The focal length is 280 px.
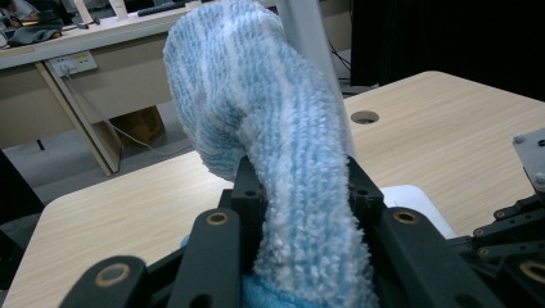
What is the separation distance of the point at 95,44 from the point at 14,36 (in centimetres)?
32.3

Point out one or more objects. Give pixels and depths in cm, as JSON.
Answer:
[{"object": "fluffy blue-and-white striped cloth", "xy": [269, 128], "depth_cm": 8.7}]

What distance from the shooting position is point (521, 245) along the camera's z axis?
0.194m

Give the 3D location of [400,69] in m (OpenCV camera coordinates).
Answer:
(0.687, -0.456, 1.490)

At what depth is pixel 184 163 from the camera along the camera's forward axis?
474 mm

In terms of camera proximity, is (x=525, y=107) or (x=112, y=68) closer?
(x=525, y=107)

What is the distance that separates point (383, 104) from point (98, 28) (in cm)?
142.6

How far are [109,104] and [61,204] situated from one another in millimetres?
1198

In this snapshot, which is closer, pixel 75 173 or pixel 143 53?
pixel 143 53

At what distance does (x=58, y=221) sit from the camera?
15.93 inches

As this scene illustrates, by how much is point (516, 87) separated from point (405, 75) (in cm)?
55.4

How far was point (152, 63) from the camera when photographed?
1427 millimetres

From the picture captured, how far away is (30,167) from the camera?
6.133ft

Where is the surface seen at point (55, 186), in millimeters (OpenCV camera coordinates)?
(-1274, 189, 1628)

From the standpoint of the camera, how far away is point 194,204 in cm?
38.8

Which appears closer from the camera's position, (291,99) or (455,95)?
(291,99)

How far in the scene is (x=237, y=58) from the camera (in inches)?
3.84

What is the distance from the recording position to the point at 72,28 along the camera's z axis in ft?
4.762
